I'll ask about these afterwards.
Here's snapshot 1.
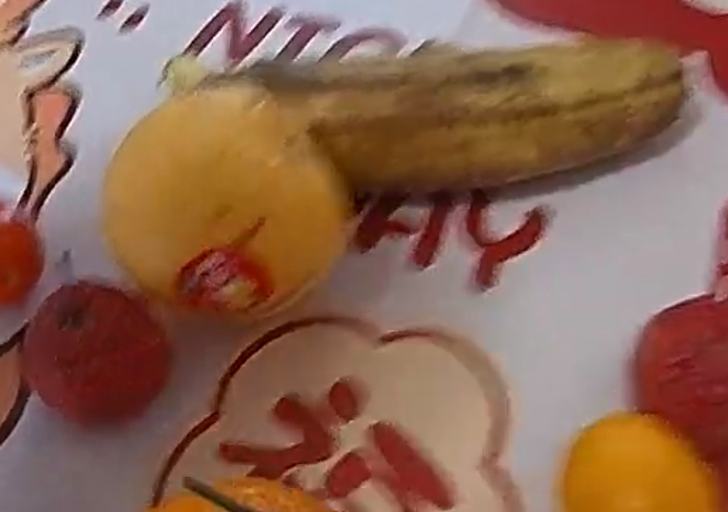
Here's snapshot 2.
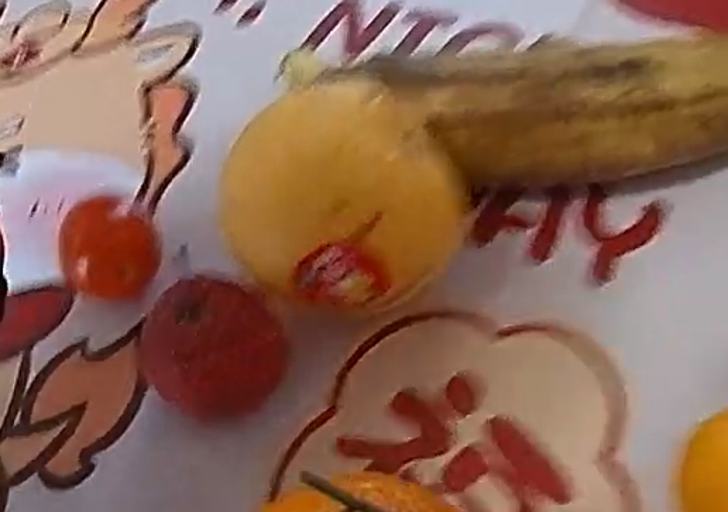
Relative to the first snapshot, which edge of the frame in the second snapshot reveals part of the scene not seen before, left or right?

Left.

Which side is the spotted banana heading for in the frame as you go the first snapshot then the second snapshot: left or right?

Right.

